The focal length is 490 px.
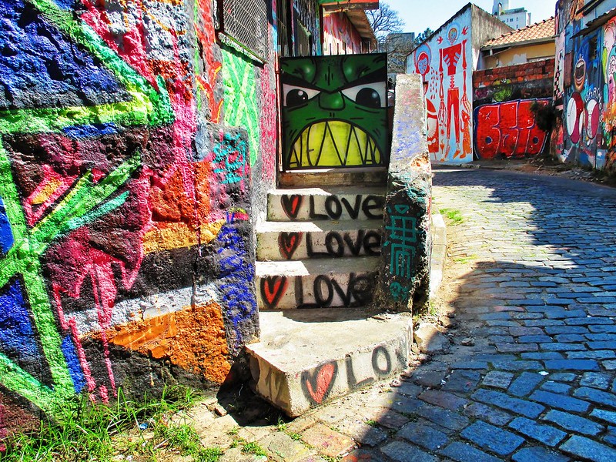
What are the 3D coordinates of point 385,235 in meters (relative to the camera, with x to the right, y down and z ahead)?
(0.64, 0.04, 4.09)

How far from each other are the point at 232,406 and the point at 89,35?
2.25 meters

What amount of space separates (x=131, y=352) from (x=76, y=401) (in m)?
0.36

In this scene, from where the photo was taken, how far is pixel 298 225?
16.3 ft

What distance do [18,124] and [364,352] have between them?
2.36 m

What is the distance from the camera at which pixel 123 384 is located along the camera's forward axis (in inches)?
108

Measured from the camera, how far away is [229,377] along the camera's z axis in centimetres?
322

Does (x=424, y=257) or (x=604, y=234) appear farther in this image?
(x=604, y=234)

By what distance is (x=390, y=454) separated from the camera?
253 centimetres

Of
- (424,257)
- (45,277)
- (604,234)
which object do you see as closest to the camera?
(45,277)

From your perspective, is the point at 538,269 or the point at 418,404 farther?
the point at 538,269

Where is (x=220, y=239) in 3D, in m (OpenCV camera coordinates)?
(-0.56, 0.05, 3.12)

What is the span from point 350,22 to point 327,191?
11105 mm

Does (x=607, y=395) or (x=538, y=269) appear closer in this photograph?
(x=607, y=395)

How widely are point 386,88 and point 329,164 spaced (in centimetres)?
128

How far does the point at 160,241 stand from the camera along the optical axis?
2830 mm

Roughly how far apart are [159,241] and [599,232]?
6263 millimetres

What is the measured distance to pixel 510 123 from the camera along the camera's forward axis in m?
18.5

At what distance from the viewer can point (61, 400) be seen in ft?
8.23

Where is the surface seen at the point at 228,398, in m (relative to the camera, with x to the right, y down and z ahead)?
(-0.51, 1.07, 3.15)

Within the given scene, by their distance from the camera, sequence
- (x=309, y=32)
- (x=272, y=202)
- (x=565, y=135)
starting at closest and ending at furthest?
(x=272, y=202), (x=309, y=32), (x=565, y=135)

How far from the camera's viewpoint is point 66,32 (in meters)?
2.38

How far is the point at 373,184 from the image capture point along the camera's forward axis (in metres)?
5.77
